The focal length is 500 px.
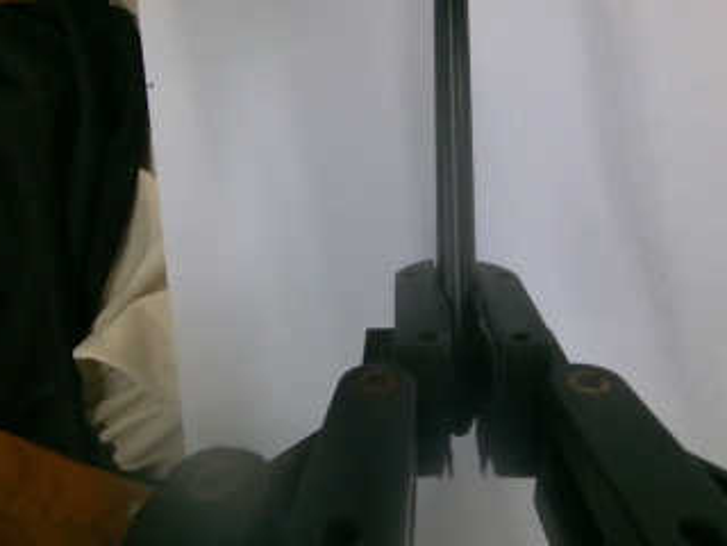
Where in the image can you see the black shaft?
(450, 137)

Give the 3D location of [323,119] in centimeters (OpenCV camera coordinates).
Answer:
(-1.5, -5.9, 19.1)

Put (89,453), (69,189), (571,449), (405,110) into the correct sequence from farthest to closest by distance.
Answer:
(89,453) > (69,189) > (405,110) > (571,449)

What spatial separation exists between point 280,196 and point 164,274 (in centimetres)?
12.1

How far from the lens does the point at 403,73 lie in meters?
0.183

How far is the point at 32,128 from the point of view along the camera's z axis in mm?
266

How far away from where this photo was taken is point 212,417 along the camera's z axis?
0.192m

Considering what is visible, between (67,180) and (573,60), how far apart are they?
252 millimetres

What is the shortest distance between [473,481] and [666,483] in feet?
0.399

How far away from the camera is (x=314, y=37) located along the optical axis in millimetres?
195

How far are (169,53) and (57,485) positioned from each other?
0.240m

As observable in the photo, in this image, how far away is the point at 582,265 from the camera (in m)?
0.158

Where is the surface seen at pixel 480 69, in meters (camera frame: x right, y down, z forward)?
(0.042, -0.073, 0.174)

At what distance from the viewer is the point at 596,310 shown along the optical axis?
0.508 ft

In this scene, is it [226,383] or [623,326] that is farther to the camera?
[226,383]

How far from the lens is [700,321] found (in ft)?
0.476

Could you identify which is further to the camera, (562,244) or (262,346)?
(262,346)

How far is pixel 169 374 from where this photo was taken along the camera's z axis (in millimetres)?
275
